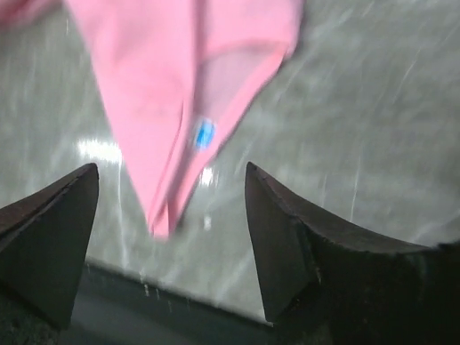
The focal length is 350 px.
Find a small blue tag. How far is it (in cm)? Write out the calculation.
Pixel: (205, 133)
Endpoints: (202, 148), (209, 121)
Size in pixels = sqrt((209 - 202)^2 + (148 - 121)^2) = 28 px
Actual size ≈ 2.5 cm
Distance from the camera = focal length * actual size / size in pixels = 350 * 2.5 / 28 = 31.2 cm
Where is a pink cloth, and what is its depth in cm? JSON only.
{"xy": [184, 4], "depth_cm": 27.9}
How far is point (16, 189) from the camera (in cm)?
37.2
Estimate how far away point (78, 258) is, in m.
0.12
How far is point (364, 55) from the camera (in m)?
0.26
